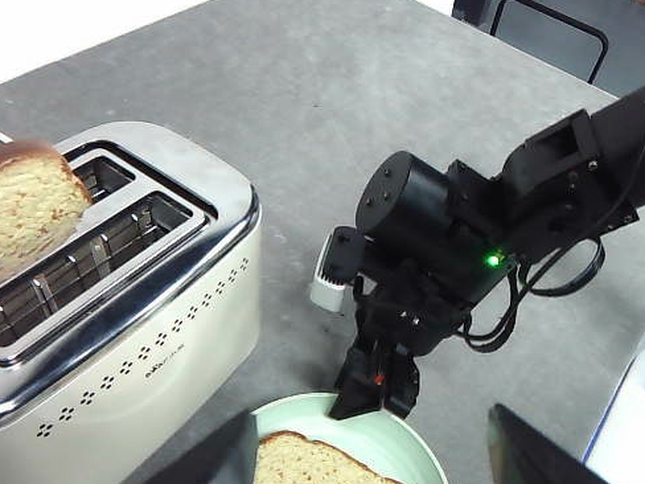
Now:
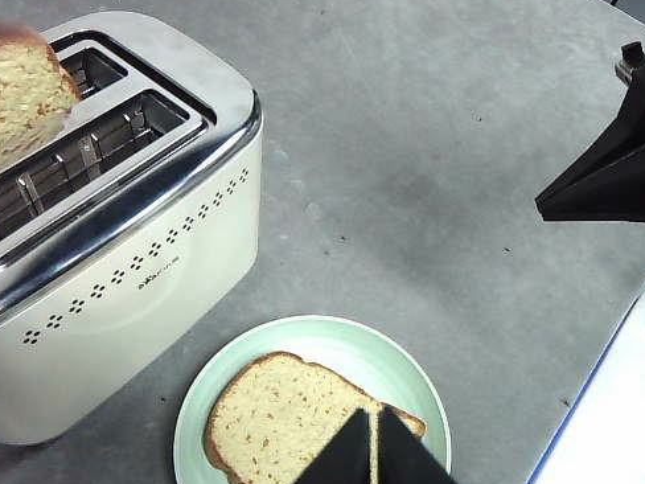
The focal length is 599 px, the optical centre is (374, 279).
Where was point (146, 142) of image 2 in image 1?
[152, 238]
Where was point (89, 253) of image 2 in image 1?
[99, 347]
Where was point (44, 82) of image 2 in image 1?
[58, 190]
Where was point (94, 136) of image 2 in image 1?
[104, 236]
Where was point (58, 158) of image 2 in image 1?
[71, 258]
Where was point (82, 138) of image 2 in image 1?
[93, 238]
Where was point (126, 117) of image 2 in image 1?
[133, 216]
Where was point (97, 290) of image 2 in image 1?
[106, 381]
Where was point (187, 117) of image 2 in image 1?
[190, 214]
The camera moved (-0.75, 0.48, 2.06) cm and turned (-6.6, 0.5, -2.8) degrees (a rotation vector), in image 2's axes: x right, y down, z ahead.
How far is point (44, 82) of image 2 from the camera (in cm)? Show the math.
In image 1: (58, 190)
Lens distortion: small
With the camera's turn undone = (58, 190) rotated by (6.6, -0.5, 2.8) degrees = (50, 101)
Shift in y = 101 - 82 = 19 px
Pixels from centre = 101 - 279 = -178 px
Depth = (focal length * move down - pixels from centre * move ahead) / shift = (599 * 0.48 - (-178) * 2.06) / 19 = (287.52 - (-366.68)) / 19 = 654.2 / 19 = 34.4 cm
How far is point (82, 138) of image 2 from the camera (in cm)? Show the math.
In image 1: (93, 238)
Lens distortion: small
With the camera's turn undone = (93, 238) rotated by (6.6, -0.5, 2.8) degrees = (86, 153)
Shift in y = 153 - 138 = 15 px
Pixels from centre = 153 - 279 = -126 px
Depth = (focal length * move down - pixels from centre * move ahead) / shift = (599 * 0.48 - (-126) * 2.06) / 15 = (287.52 - (-259.56)) / 15 = 547.08 / 15 = 36.5 cm
